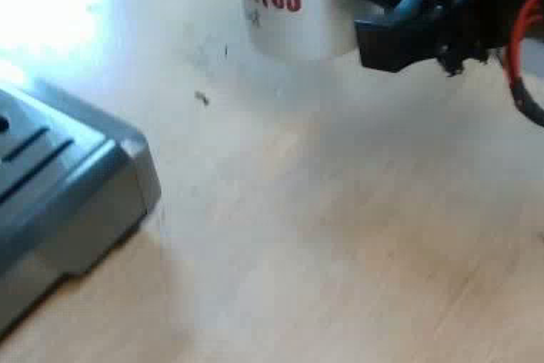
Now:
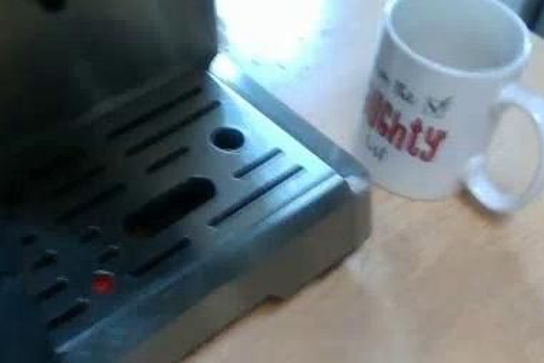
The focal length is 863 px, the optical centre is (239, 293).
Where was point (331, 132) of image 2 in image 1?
[109, 102]
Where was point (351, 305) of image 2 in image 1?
[154, 267]
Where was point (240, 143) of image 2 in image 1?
[4, 127]
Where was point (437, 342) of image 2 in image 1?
[243, 285]
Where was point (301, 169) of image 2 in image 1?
[72, 142]
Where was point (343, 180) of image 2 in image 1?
[117, 146]
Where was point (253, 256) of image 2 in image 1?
[34, 236]
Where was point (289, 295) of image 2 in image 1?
[87, 268]
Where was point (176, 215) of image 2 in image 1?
out of view
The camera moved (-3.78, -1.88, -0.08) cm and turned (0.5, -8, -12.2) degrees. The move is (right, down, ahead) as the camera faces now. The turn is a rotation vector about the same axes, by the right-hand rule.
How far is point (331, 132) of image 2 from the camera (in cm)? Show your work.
In image 1: (109, 102)
Lens distortion: small
Without the rotation = (109, 102) rotated by (-0.5, 8, 12.2) degrees = (272, 101)
Shift in x = 272 - 331 = -59 px
Pixels from centre = 272 - 239 = 33 px
Depth = (focal length * move right - pixels from centre * move ahead) / shift = (863 * (-3.78) - 33 * (-0.08)) / (-59) = (-3262.14 - (-2.64)) / (-59) = -3259.5 / (-59) = 55.2 cm
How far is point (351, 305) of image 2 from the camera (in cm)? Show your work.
In image 1: (154, 267)
Lens distortion: small
Without the rotation = (154, 267) rotated by (-0.5, 8, 12.2) degrees = (280, 270)
Shift in x = 280 - 351 = -71 px
Pixels from centre = 280 - 239 = 41 px
Depth = (focal length * move right - pixels from centre * move ahead) / shift = (863 * (-3.78) - 41 * (-0.08)) / (-71) = (-3262.14 - (-3.28)) / (-71) = -3258.86 / (-71) = 45.9 cm
